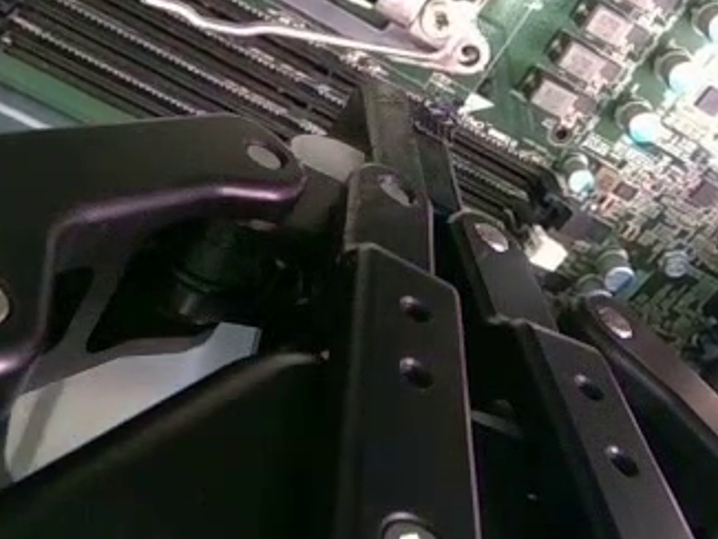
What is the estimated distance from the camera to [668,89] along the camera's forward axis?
0.212 metres

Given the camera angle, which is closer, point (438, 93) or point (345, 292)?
point (345, 292)

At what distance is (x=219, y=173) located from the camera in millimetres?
101

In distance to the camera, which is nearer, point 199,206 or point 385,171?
point 199,206

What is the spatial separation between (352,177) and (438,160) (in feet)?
0.086

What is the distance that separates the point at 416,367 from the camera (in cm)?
8.6

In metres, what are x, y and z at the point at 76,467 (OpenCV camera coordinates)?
(-0.022, 0.015, 0.069)

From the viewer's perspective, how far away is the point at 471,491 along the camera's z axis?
0.243ft

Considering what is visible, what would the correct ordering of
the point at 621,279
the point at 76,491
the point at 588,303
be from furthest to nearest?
the point at 621,279, the point at 588,303, the point at 76,491

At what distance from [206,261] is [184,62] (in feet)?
0.364

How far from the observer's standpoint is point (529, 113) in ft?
0.707

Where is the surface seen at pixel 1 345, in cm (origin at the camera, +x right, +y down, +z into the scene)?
(-2.8, 0.6, 6.8)

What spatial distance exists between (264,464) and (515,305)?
0.154 ft

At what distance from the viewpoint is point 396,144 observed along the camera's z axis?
0.445 ft

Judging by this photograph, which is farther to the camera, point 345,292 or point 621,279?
point 621,279

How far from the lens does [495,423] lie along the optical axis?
3.77 inches

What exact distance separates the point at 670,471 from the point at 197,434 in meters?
0.059

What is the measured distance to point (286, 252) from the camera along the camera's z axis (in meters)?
0.111

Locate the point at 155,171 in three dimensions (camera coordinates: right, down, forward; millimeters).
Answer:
(-23, -11, 96)

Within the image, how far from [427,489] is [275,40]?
0.493 feet

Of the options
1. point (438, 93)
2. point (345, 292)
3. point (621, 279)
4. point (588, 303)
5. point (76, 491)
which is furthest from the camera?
point (621, 279)

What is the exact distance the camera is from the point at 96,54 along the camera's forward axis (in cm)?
20.2

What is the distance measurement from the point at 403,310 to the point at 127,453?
1.37 inches
